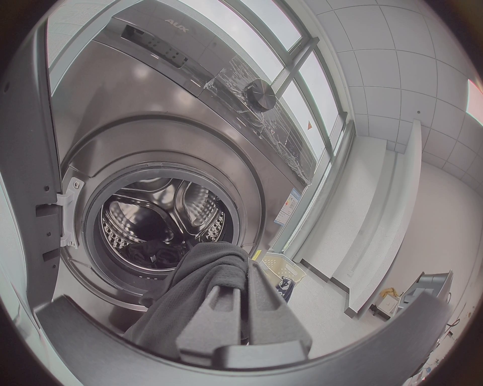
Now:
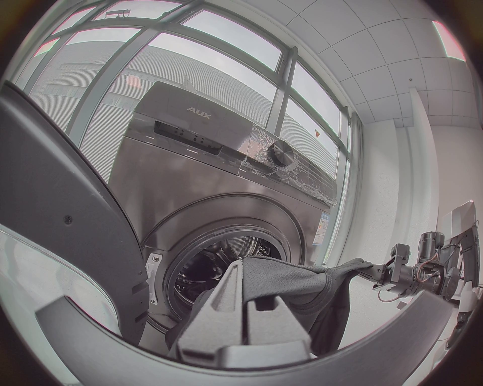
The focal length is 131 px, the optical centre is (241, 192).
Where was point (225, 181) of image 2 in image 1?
[178, 100]
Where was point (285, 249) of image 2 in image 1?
[240, 218]
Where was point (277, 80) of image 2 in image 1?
[287, 60]
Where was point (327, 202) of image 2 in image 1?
[302, 178]
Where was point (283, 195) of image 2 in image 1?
[251, 145]
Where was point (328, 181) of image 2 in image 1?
[308, 155]
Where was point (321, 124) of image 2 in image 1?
[317, 118]
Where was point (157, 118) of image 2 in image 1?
[130, 24]
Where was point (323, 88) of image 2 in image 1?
[330, 86]
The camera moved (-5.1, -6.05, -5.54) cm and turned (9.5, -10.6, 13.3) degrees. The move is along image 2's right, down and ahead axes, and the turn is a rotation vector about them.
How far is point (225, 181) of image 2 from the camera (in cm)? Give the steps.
Same point in image 1: (178, 100)
Lens distortion: too large to triangulate
Depth by eye ≈ 23.6 cm
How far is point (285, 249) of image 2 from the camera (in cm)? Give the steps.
Same point in image 1: (240, 218)
Lens distortion: too large to triangulate
Depth by eye ≈ 32.2 cm
